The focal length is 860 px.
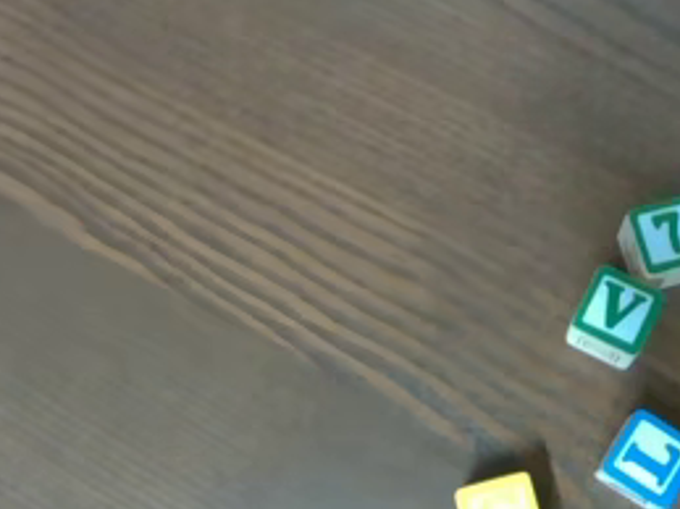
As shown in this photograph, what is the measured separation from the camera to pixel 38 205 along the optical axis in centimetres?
42.5

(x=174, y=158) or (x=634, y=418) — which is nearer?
(x=634, y=418)

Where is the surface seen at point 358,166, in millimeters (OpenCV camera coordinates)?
(10, -40, 405)

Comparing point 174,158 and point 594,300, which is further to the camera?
point 174,158

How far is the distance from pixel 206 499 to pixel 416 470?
0.089 meters

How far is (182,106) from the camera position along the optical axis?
42.9 centimetres

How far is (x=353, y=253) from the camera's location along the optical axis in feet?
1.287

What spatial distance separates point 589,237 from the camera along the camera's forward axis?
1.233ft

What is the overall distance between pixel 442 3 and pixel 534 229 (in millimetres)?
123

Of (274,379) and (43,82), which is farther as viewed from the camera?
(43,82)

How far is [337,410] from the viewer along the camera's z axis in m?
0.371

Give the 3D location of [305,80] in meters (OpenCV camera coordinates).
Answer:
(-0.014, -0.081, 0.424)

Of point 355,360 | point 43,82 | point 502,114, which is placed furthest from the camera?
point 43,82

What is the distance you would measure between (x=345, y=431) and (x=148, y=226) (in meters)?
0.131

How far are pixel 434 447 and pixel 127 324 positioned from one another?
5.77 inches

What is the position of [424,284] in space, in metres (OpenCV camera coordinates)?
(0.038, 0.014, 0.382)

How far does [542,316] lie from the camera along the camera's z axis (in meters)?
0.368

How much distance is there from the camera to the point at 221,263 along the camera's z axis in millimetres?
401

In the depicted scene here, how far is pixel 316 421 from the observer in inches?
14.61

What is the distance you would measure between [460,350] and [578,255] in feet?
0.225

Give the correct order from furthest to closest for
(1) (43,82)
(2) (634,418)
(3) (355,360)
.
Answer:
(1) (43,82) → (3) (355,360) → (2) (634,418)

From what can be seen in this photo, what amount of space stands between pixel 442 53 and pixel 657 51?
10.3 cm

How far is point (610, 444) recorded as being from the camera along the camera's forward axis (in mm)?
346
